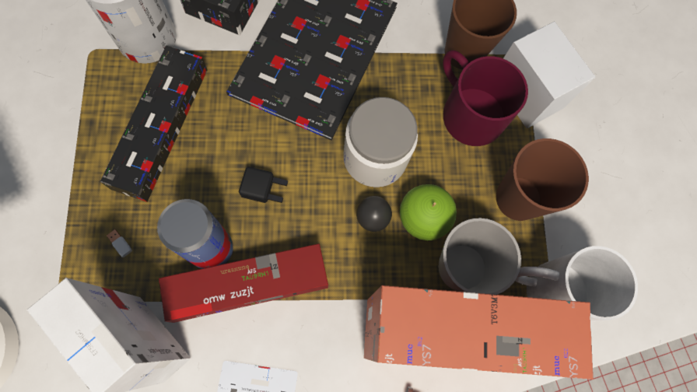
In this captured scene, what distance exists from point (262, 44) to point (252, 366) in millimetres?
406

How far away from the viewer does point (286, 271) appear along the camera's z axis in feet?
1.996

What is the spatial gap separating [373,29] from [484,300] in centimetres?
40.8

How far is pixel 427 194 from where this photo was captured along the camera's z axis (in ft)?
2.031

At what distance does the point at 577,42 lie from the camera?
2.467 feet

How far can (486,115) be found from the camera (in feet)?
2.328

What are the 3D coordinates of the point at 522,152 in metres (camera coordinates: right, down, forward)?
(0.190, -0.048, 0.593)

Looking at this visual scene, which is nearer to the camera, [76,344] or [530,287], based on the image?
[76,344]

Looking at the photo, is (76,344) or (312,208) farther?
(312,208)

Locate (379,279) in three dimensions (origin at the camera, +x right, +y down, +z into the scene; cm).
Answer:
(3.7, 10.0, 65.0)

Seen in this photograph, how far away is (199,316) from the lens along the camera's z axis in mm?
626

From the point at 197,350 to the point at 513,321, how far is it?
1.159 ft

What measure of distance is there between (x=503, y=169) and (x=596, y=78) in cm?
19.2

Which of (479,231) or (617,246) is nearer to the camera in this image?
(479,231)

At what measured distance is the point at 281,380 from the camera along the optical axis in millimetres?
615

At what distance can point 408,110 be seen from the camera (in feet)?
1.977

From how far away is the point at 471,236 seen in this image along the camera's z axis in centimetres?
63.0

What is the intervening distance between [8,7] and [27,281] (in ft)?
1.224

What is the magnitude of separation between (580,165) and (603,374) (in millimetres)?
1018

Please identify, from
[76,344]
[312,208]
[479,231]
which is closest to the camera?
[76,344]

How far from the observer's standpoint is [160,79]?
66.6cm

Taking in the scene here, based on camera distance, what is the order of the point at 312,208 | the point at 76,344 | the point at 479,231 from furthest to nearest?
the point at 312,208
the point at 479,231
the point at 76,344

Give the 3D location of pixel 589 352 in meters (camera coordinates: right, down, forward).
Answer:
(0.214, 0.139, 0.482)
